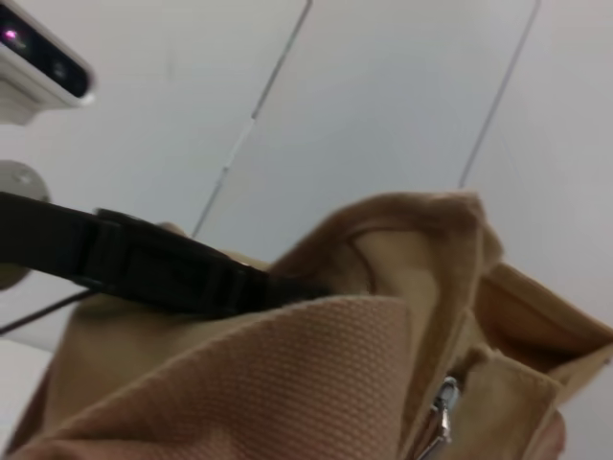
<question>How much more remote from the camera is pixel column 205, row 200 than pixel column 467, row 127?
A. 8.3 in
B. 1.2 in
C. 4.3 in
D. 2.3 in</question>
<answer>A</answer>
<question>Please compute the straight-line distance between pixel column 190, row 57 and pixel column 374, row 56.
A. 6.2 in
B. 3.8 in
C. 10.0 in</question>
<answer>C</answer>
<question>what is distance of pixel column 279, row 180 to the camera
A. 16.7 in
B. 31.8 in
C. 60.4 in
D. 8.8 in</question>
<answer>B</answer>
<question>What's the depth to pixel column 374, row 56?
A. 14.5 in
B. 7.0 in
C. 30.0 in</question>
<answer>C</answer>
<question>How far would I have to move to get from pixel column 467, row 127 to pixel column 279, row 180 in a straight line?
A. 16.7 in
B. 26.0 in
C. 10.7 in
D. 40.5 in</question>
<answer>C</answer>
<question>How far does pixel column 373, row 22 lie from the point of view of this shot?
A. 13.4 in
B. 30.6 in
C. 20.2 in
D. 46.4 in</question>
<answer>B</answer>
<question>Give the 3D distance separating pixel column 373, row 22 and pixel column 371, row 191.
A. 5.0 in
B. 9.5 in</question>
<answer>B</answer>
